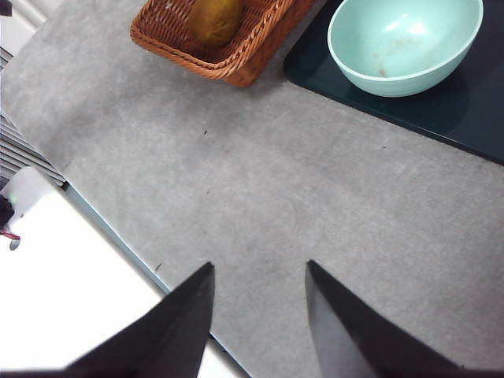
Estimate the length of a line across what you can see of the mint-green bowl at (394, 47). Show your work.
True size: about 10.5 cm
Edges: (329, 48), (468, 48)
Apparent size = 468 - 329 = 139 px
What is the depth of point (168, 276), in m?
0.352
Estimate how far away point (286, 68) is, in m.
0.394
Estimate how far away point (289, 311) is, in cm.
29.6
